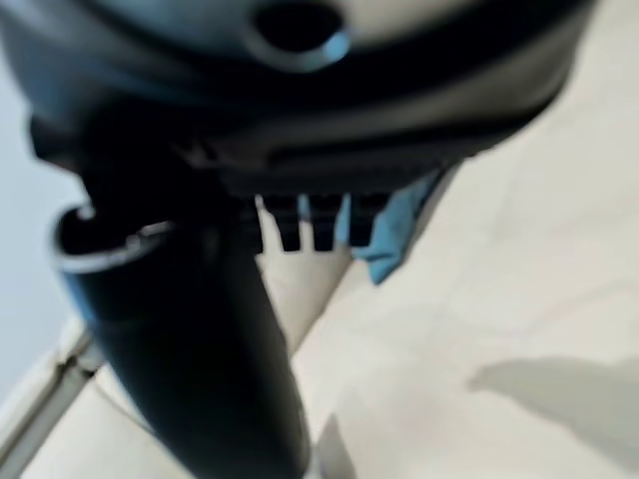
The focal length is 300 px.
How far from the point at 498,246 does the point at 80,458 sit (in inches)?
29.11

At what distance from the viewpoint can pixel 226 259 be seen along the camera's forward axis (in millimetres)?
64

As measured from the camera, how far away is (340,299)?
549 millimetres

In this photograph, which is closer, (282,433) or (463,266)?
(282,433)

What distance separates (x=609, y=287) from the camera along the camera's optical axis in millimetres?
220

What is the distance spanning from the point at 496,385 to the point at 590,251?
5.22 inches

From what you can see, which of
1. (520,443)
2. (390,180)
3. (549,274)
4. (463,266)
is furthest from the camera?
(463,266)

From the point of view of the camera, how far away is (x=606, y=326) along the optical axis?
8.25 inches

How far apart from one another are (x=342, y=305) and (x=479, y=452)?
1.030 feet

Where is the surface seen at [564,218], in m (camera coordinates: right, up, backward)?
(0.226, 0.029, -0.277)

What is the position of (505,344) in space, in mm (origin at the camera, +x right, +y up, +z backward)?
(161, -82, -260)

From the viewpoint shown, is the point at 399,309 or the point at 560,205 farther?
the point at 399,309

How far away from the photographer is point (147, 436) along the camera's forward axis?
52.9 cm

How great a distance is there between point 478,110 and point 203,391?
81mm

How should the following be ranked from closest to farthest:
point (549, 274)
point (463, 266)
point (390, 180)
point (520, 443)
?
point (390, 180) → point (520, 443) → point (549, 274) → point (463, 266)

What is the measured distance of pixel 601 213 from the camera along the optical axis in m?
0.25

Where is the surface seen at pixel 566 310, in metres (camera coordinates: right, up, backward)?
(0.194, -0.048, -0.236)

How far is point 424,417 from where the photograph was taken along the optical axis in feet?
0.94

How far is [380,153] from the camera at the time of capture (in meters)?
0.06

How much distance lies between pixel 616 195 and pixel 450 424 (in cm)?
23.9

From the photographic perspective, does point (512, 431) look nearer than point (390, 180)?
No

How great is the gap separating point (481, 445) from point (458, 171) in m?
0.36

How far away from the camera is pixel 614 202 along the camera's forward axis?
24.8cm
